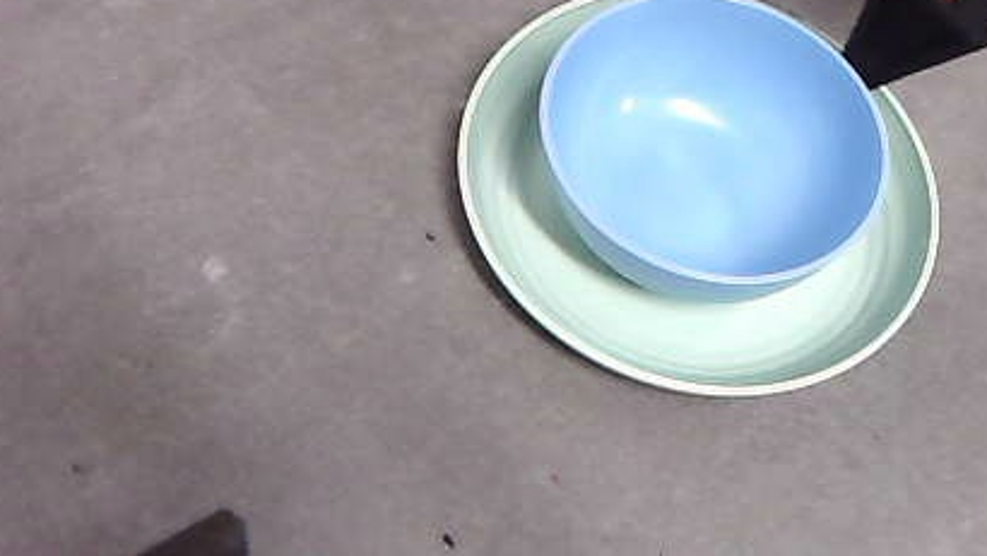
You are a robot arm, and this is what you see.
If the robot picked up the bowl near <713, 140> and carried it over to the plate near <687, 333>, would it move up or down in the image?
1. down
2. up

1. down

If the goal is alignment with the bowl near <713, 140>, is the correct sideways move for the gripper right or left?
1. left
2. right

2. right

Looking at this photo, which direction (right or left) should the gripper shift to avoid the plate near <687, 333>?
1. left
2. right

1. left

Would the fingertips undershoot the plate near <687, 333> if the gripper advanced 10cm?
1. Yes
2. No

1. Yes

